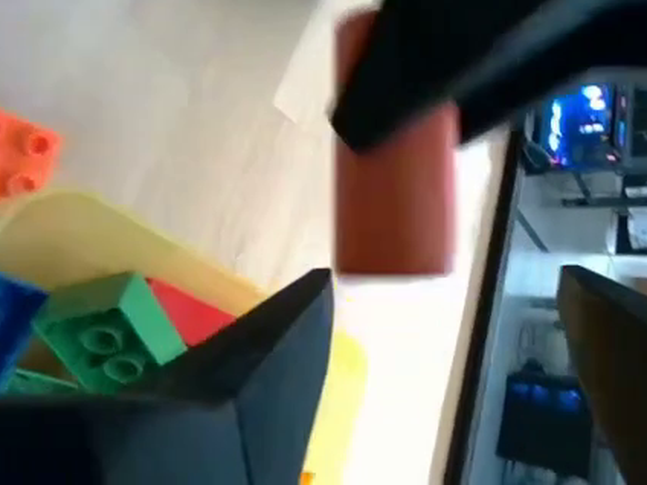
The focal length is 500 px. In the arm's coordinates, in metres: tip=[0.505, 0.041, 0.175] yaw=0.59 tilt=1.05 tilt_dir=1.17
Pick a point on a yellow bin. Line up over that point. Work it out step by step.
Yellow bin: at (136, 234)
Where the gripper would land: (147, 288)
Gap right in the image ≈ 0.004 m
Gap up in the image ≈ 0.021 m
Image right, in the arm's axes = (cos(yaw), sin(yaw)) = (cos(0.59), sin(0.59)) = (0.831, 0.556)
Image up, in the arm's axes = (-sin(yaw), cos(yaw)) = (-0.556, 0.831)
Move = gap right × image right + gap up × image up = 0.004 × (0.831, 0.556) + 0.021 × (-0.556, 0.831) = (-0.008, 0.020) m
Goal = tip + move = (0.505, 0.041) + (-0.008, 0.020) = (0.497, 0.061) m
Length of the move = √((-0.008)² + 0.020²) = 0.022 m
Lined up before the move (within 0.02 m)? 0.022 ≥ 0.02, so no
